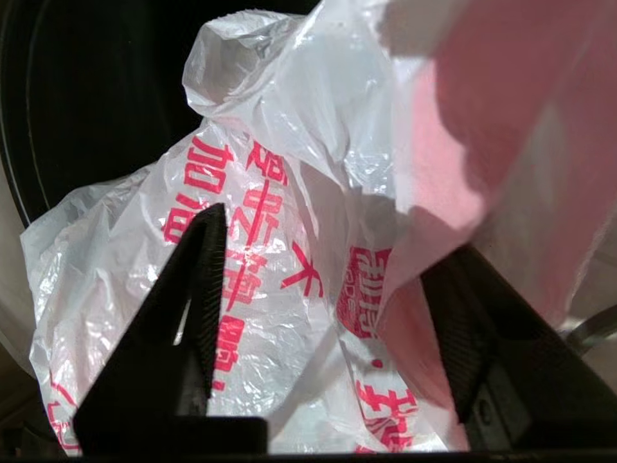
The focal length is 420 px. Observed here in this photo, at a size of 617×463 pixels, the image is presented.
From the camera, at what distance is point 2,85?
0.712 ft

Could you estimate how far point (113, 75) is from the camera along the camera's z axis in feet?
0.872

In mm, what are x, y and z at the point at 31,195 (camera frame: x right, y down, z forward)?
(-177, -23, 256)

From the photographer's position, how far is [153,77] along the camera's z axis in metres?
0.293

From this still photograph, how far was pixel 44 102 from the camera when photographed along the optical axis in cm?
24.0

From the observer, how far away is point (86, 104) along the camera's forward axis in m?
0.262

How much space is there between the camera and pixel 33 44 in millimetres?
213

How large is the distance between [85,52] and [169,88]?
75mm

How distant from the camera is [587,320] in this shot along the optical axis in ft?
1.275

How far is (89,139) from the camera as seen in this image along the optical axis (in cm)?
27.6

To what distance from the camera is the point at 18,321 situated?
1.001m

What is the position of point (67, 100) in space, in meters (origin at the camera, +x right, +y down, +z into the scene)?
(-0.150, -0.081, 0.250)

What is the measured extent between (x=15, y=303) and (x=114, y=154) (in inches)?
35.97

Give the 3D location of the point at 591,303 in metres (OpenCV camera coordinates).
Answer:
(0.252, 0.064, 0.387)
